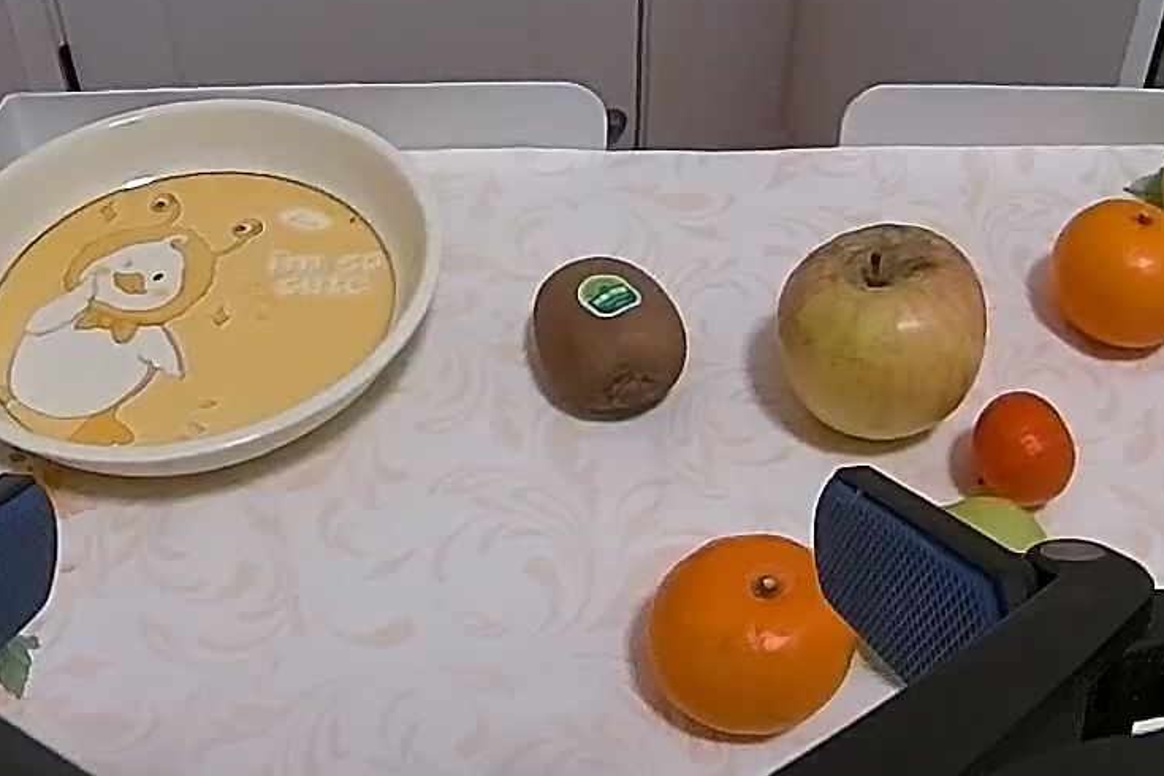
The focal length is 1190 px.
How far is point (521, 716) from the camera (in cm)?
31.7
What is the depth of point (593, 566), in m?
0.357
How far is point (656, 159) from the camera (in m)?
0.511
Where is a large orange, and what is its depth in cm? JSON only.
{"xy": [1125, 270], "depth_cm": 38.5}
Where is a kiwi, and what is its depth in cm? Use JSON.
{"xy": [605, 328], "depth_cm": 39.1}
